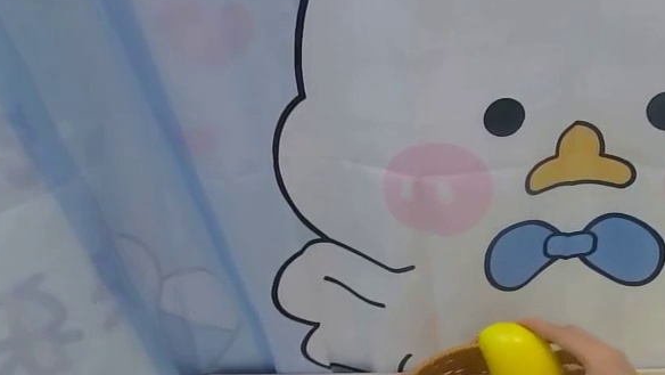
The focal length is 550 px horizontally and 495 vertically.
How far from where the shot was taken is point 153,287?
0.745 metres

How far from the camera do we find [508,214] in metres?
0.581

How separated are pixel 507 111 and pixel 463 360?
0.309 metres

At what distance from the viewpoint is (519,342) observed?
0.465 m

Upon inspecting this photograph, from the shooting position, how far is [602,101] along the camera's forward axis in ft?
1.754

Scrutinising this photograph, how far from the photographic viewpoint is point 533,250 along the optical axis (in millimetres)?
610

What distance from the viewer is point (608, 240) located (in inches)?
23.34

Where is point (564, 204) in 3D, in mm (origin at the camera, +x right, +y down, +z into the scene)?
(258, 17, 586)

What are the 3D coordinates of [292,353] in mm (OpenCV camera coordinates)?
(-55, 247, 751)

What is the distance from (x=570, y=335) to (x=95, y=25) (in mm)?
530

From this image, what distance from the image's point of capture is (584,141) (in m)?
0.560

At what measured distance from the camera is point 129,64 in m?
0.615

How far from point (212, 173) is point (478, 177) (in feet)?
0.903

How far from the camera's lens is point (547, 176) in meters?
0.570

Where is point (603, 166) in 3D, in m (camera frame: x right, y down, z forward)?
(0.289, -0.029, 0.559)

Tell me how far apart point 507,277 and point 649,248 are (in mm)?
164
